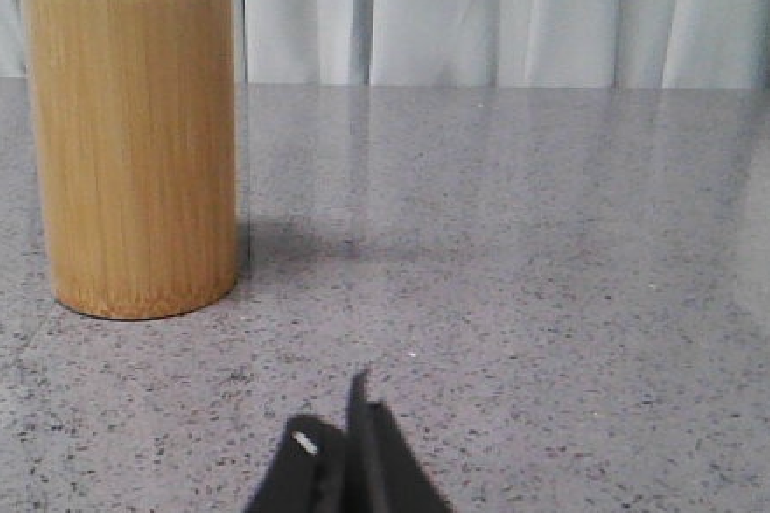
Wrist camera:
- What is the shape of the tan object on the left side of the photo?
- It is cylindrical.
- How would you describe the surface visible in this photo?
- A glossy, speckled grey surface
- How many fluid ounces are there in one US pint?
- 16 fluid ounces
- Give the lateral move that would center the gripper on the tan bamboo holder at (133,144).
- Left: 0.077 m.
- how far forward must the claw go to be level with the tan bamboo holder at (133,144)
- 0.218 m.
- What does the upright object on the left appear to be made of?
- It appears to be made of bamboo or wood.
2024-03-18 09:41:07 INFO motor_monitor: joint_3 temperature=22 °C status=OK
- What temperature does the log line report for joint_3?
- The log line reports a temperature of 22 °C for joint_3.
